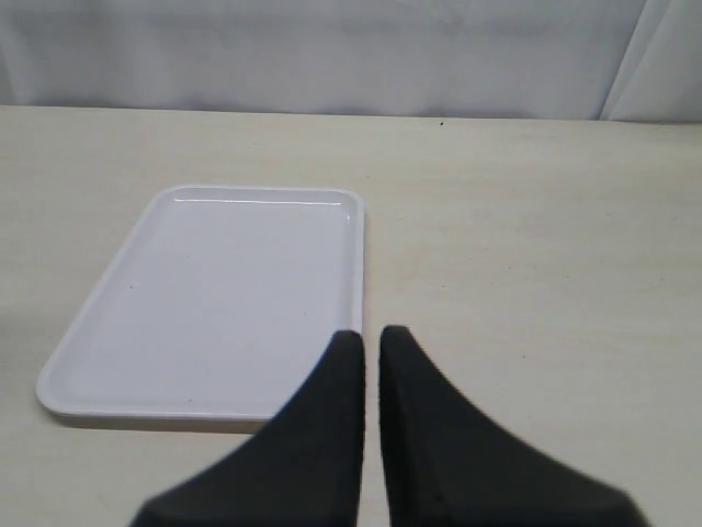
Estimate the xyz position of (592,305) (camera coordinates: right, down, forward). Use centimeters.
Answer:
(18.6, 4.9, 41.8)

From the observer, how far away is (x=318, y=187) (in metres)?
0.555

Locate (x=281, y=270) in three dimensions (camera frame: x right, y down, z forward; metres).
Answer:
(-0.056, 0.023, 0.441)

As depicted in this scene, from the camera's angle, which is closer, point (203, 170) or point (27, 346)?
point (27, 346)

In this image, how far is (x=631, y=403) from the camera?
0.344 metres

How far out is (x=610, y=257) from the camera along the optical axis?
0.468 metres

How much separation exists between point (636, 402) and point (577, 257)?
15.1 centimetres

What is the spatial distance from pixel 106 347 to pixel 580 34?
0.599 meters

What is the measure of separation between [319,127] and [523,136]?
251 mm

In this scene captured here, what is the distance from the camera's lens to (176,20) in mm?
647

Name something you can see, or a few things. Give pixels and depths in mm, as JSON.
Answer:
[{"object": "tray", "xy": [210, 298], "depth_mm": 412}]

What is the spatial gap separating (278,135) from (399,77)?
0.170 m

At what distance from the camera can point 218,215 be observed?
0.504m

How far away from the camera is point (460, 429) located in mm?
74

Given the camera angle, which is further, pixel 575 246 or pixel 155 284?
pixel 575 246

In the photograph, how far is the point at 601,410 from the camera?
340 millimetres

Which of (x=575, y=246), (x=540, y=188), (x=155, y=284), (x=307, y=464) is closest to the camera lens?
(x=307, y=464)

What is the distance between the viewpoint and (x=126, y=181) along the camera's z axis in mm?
557
